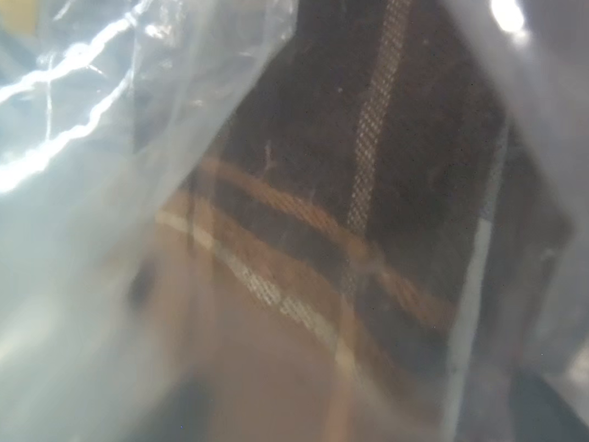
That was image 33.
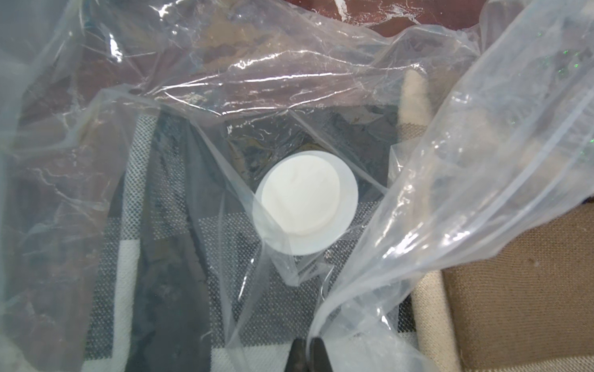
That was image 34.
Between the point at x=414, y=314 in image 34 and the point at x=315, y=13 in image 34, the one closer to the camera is the point at x=414, y=314 in image 34.
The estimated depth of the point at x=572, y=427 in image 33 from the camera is 69 millimeters.
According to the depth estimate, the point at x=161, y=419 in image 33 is 86 millimeters from the camera.
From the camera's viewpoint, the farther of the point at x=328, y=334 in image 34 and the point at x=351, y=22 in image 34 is the point at x=351, y=22 in image 34.
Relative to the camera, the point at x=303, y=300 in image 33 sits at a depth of 129 millimeters.
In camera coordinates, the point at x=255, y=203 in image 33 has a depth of 145 millimeters.
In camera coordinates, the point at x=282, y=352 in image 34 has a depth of 155 millimeters.
